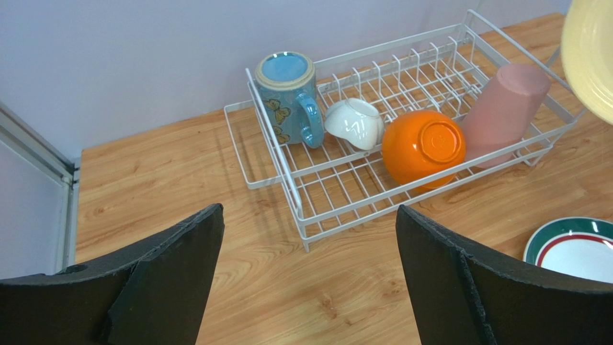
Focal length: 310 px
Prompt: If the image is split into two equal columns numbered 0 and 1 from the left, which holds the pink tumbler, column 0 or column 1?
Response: column 1

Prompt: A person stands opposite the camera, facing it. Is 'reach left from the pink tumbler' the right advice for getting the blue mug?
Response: no

